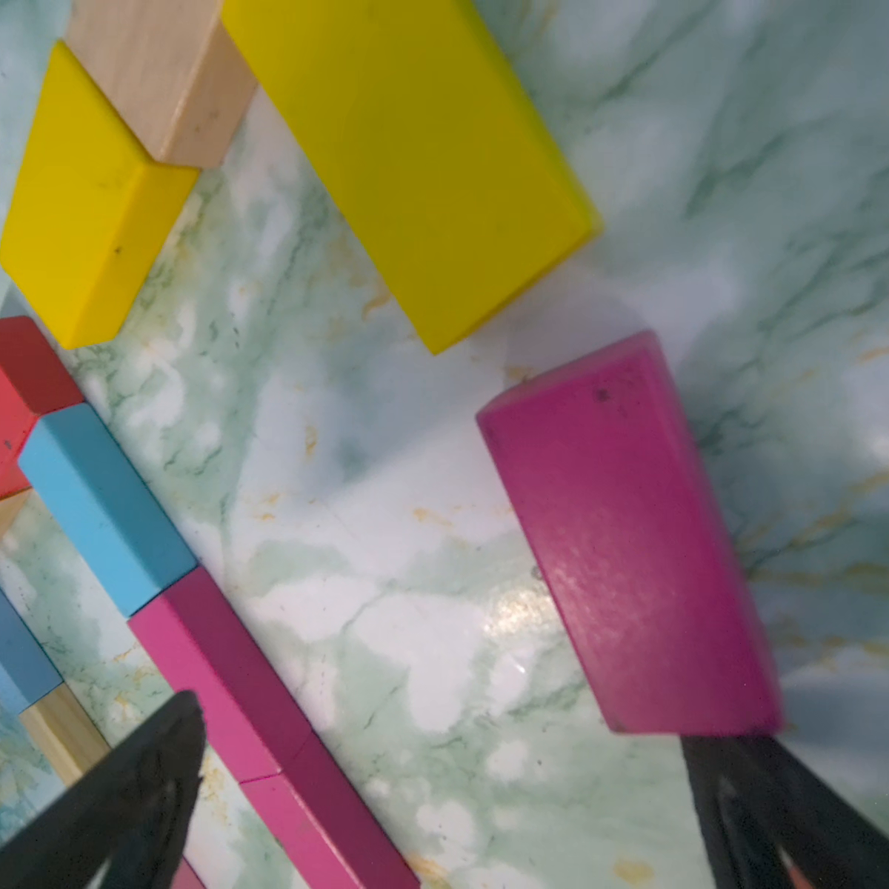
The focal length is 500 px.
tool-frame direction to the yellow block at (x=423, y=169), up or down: up
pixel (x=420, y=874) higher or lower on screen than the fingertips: lower
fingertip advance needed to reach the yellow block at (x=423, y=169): 1.7 cm
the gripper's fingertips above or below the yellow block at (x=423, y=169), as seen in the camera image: below
